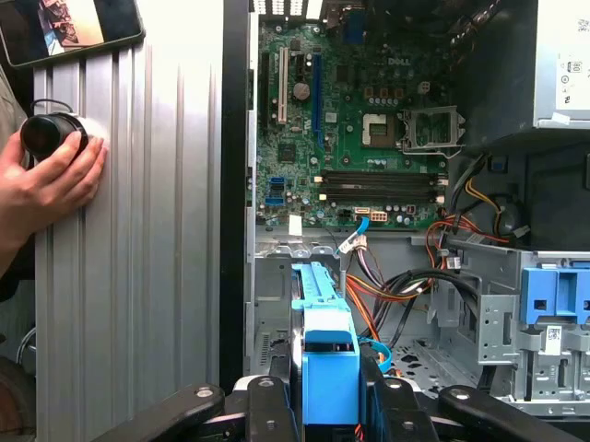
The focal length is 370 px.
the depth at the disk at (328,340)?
Approximately 0.138 meters.

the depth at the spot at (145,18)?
Approximately 0.438 meters.

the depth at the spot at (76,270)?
Approximately 0.444 meters.

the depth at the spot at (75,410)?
Approximately 0.448 meters.

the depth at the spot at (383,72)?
Approximately 0.430 meters.

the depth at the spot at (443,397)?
Approximately 0.105 meters.

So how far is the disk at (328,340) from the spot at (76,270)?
0.415 meters or so.

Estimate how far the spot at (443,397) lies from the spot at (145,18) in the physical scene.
~0.502 meters

